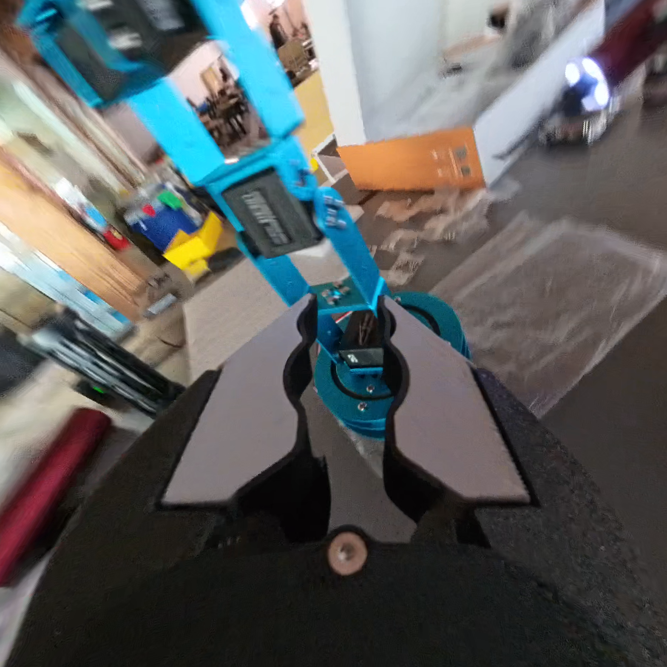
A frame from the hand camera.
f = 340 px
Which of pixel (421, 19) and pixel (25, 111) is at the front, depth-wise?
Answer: pixel (421, 19)
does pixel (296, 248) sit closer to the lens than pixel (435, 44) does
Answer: yes
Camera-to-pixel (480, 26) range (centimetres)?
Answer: 61.0
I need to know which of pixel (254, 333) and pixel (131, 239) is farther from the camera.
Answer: pixel (131, 239)
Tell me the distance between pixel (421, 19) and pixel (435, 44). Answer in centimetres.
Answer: 8.2
